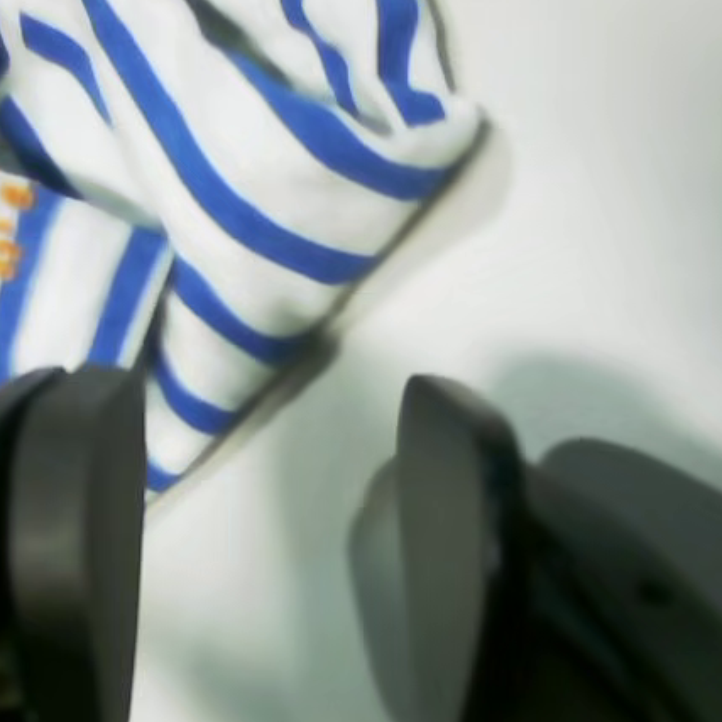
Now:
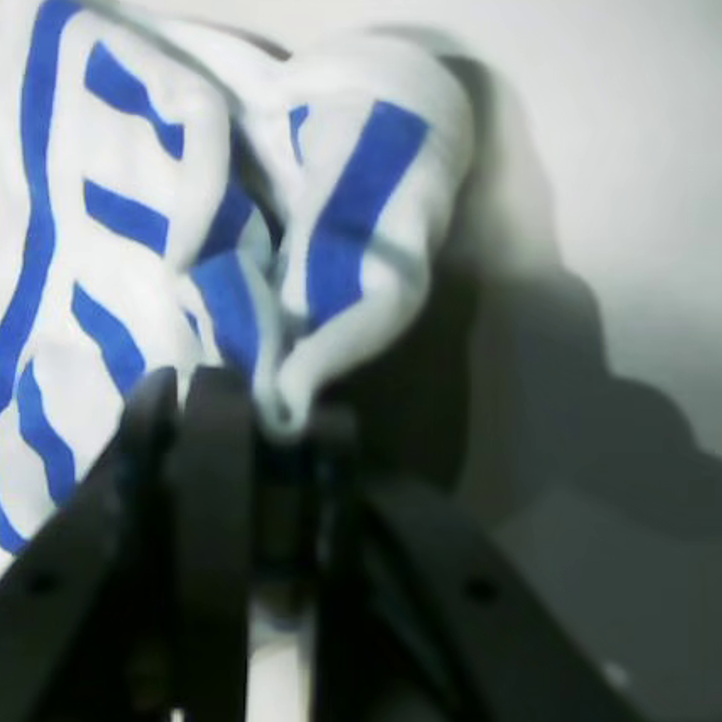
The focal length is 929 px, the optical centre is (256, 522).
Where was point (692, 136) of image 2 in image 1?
out of view
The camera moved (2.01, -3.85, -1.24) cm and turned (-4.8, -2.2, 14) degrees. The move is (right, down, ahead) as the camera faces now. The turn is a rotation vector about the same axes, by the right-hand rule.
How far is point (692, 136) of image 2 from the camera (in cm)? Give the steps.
Same point in image 1: out of view, so can't triangulate
Depth by eye ~ 11.2 cm
